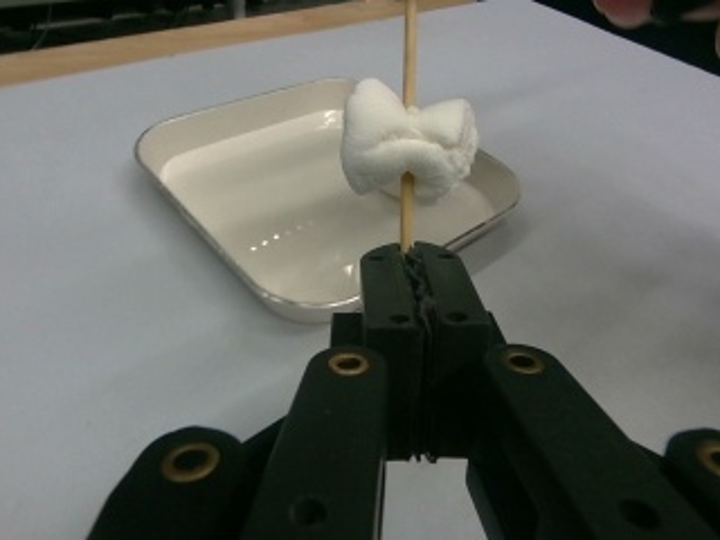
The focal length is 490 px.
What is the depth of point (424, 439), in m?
0.081
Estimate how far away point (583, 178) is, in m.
0.289
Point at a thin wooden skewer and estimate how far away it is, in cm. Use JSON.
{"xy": [408, 183], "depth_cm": 13.6}
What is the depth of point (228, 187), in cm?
24.5
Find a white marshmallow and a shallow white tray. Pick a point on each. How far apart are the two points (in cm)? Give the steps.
White marshmallow: at (421, 140), depth ~ 13.0 cm
Shallow white tray: at (241, 158), depth ~ 26.4 cm
Difference in the image plane ~ 8.4 cm
Depth difference = 26.4 - 13.0 = 13.4 cm
Straight-line distance = sqrt(difference in the image plane**2 + depth difference**2) = sqrt(8.4**2 + 13.4**2) = 15.8 cm
